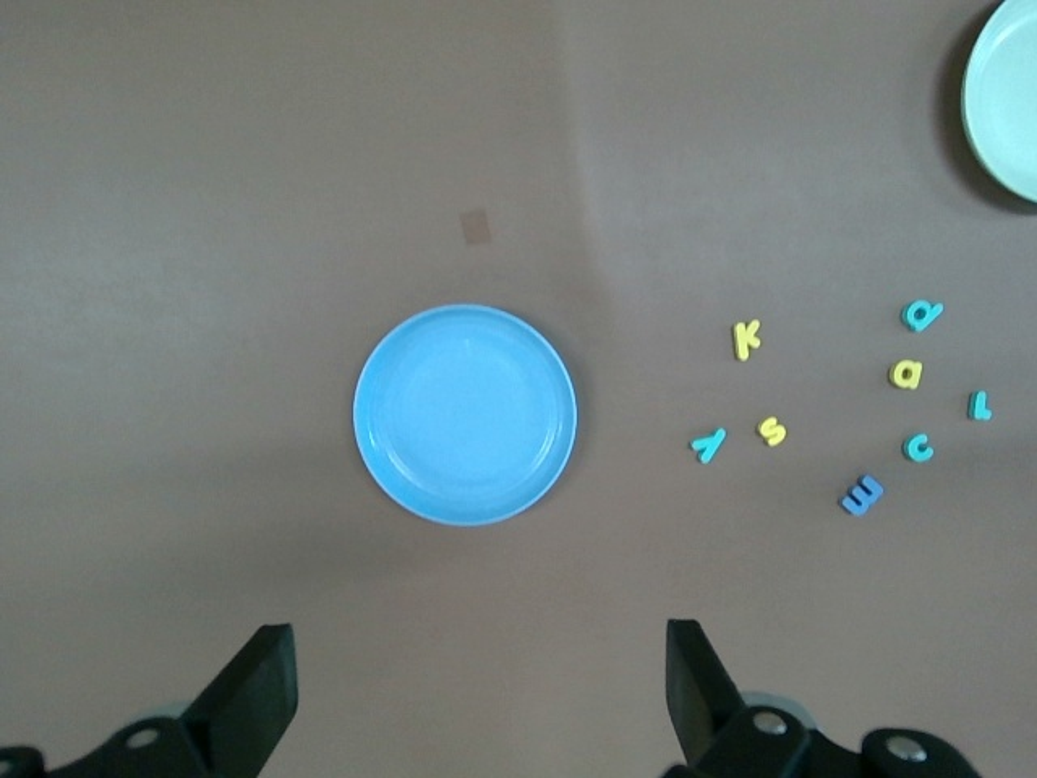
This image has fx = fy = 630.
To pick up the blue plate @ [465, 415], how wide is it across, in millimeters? 200 millimeters.
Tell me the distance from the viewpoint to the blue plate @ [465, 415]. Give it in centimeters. 57.8 centimeters.
